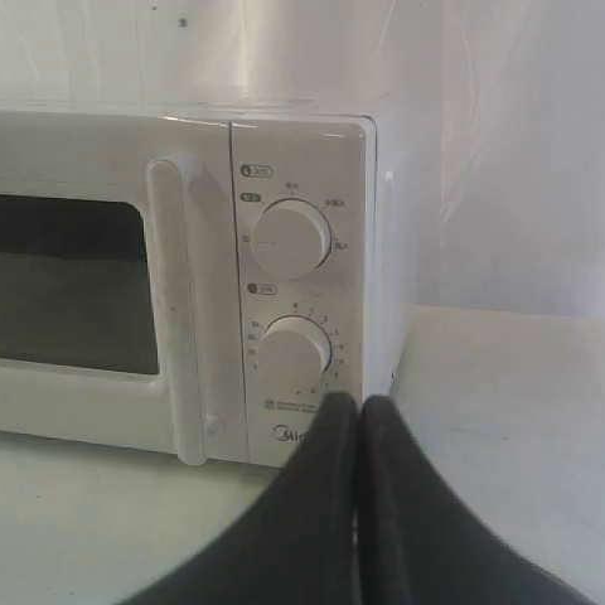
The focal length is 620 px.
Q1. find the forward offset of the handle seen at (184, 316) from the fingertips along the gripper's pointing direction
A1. 9.8 inches.

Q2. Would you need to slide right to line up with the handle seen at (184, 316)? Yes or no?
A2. No.

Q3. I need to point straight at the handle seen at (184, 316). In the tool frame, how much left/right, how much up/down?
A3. 4.0 inches left / 3.3 inches down.

